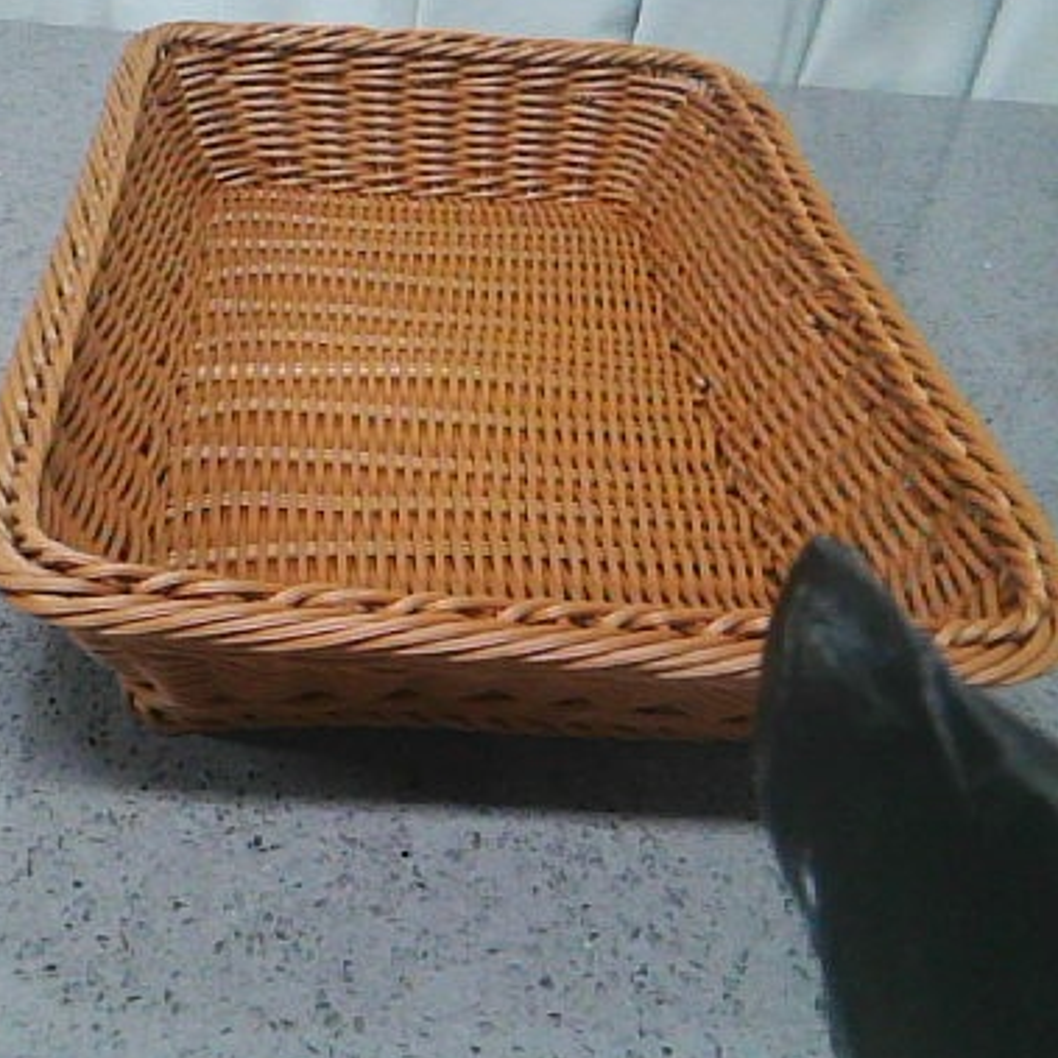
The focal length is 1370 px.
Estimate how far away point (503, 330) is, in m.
0.47
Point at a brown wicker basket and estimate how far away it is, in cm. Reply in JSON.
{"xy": [453, 364], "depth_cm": 45.3}
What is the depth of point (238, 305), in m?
0.47
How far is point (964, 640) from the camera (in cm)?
28.4
